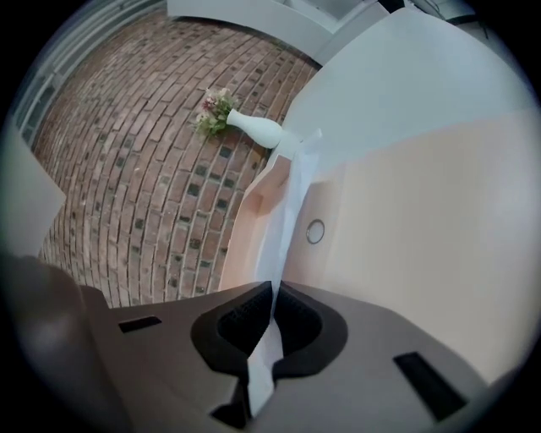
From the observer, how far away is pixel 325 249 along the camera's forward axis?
13.1 centimetres

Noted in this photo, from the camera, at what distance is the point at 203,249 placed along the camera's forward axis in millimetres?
476

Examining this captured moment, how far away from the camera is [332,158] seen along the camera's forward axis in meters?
0.162

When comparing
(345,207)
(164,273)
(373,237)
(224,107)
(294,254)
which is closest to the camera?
(373,237)

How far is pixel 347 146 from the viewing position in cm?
14.1

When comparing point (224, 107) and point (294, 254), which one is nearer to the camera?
point (294, 254)

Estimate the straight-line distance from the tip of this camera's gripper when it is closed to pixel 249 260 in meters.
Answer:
0.241

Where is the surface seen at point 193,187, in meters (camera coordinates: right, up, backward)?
(-0.311, 0.122, -0.446)

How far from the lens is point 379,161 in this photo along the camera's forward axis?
9.7cm

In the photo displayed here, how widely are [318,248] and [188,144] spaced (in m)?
0.588

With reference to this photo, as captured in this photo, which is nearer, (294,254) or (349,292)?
(349,292)

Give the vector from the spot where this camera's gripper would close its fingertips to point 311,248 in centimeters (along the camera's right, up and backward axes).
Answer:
(5.4, 1.7, -4.4)

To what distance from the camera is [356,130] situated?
0.131 m

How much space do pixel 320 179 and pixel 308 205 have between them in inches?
1.64

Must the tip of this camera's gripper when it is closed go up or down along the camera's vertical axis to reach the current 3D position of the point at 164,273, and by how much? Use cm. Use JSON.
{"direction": "down", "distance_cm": 17.7}

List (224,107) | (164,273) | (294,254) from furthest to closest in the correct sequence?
(164,273), (224,107), (294,254)

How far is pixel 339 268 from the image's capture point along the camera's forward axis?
0.356 ft

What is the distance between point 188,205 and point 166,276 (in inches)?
12.59

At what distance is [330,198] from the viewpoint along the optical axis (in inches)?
5.77

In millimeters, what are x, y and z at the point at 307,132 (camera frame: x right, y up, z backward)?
(81, 204, -264)

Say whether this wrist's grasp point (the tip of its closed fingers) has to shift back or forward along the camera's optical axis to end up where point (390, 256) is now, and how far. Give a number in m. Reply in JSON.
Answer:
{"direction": "back", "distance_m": 0.035}

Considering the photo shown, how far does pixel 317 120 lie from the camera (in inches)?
9.29

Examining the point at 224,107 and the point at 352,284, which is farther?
the point at 224,107

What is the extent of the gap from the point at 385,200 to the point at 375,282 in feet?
0.220

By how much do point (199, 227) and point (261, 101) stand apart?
2.189 feet

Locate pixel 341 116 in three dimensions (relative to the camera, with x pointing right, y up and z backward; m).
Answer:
(0.114, 0.169, -0.162)

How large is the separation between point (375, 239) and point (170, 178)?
604 mm
